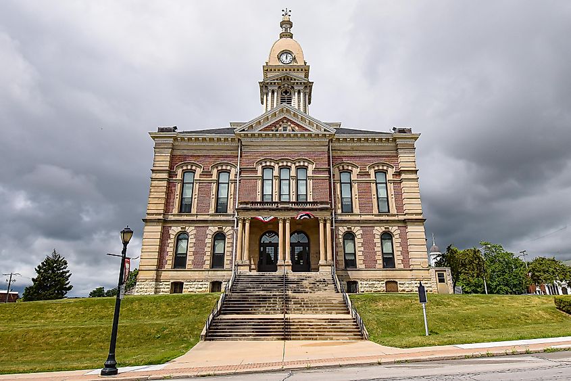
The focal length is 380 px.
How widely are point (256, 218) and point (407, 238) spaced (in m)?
12.3

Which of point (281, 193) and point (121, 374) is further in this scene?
point (281, 193)

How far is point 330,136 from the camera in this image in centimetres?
3191

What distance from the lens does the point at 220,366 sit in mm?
11344

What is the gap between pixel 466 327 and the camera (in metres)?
18.1

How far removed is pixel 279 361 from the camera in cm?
1191

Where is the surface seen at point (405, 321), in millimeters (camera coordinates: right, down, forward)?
(5994, 6569, 18891)

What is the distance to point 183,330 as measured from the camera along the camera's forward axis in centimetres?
1769

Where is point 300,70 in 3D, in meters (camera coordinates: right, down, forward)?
(1.81, -14.67, 45.97)

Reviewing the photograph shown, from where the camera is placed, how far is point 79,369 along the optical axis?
11.8 m

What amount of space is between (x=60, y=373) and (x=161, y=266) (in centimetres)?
1849

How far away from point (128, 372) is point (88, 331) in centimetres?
821

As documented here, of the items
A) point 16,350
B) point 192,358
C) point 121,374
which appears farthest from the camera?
point 16,350

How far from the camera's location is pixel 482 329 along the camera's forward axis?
58.5ft

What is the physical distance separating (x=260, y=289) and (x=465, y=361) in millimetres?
14911

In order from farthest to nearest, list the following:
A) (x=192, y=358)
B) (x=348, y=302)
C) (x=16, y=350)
1. (x=348, y=302)
2. (x=16, y=350)
3. (x=192, y=358)

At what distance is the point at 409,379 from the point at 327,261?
19.2m

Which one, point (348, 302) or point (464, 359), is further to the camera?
point (348, 302)

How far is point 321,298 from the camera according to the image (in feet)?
73.4

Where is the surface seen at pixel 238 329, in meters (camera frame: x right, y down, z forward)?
(-2.21, 6.57, 17.89)

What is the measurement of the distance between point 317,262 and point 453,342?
16.0 metres

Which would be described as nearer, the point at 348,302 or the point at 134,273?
the point at 348,302

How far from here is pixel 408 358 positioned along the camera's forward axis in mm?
11000
